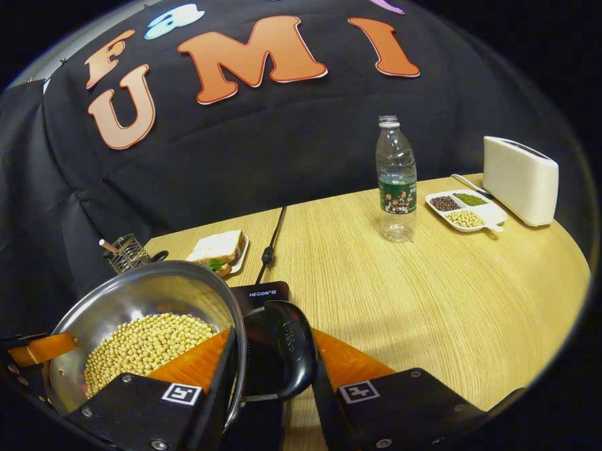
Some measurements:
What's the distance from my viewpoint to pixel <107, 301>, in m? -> 0.173 meters
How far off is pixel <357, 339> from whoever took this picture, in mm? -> 209 millimeters
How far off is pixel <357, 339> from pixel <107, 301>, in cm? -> 31.3 centimeters
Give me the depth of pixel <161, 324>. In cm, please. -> 18.6 centimeters
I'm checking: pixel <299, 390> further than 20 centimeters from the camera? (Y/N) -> N
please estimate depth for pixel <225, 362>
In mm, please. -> 88 millimeters
